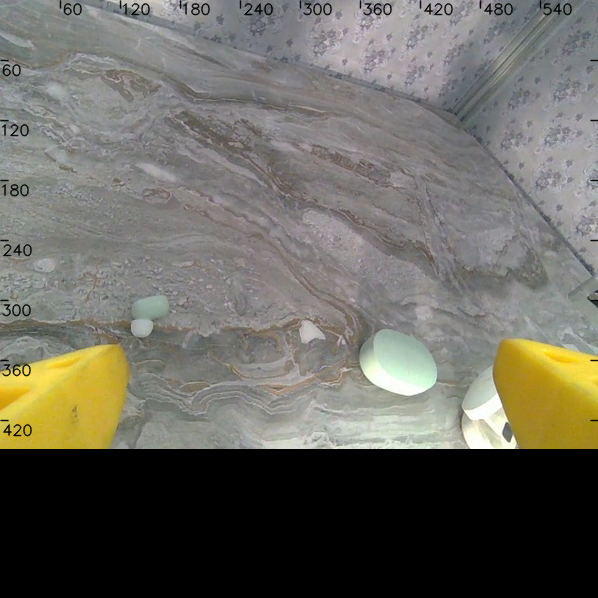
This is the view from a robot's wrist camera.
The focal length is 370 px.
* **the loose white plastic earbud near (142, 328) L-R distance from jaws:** 0.097 metres left
